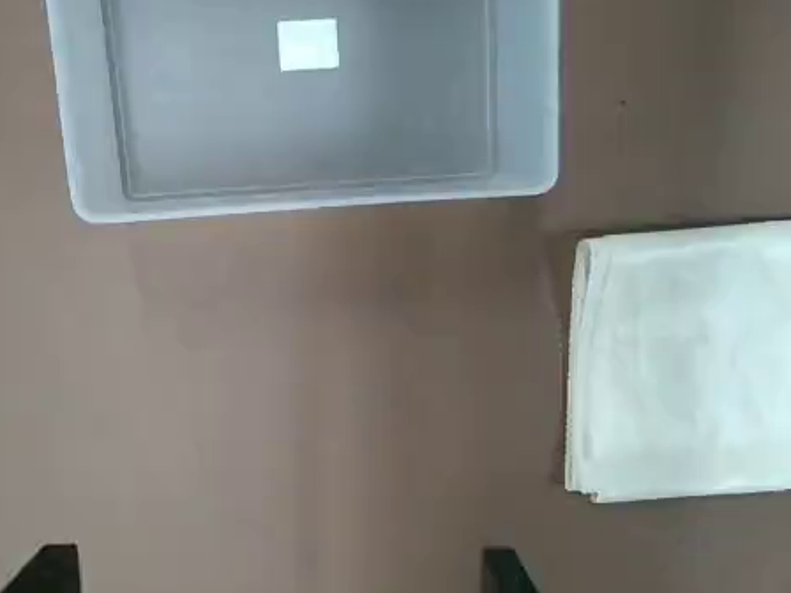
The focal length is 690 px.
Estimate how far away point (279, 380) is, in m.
0.581
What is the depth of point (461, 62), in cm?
53.8
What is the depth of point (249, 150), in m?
0.544
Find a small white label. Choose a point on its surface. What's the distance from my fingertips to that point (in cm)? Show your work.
Where the fingertips would meet: at (284, 558), depth ≈ 15.6 cm
Small white label: at (309, 43), depth ≈ 52.9 cm
Forward = object depth - fingertip depth = 52.9 - 15.6 = 37.3 cm
Right of the fingertips ≈ 0.0 cm
Down from the fingertips ≈ -27.8 cm
Straight-line distance = √(forward² + right² + down²) = √(37.3² + 0.0² + (-27.8)²) = 46.5 cm
